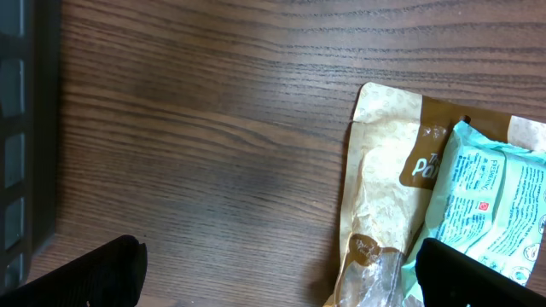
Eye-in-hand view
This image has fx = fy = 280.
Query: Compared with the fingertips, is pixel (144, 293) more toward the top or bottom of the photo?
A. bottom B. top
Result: A
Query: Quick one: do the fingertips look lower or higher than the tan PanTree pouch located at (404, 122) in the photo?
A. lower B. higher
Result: A
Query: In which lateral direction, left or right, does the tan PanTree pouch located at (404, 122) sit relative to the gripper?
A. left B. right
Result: B
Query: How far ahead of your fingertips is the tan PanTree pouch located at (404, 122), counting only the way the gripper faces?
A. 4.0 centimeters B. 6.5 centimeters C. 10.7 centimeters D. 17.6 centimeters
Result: C
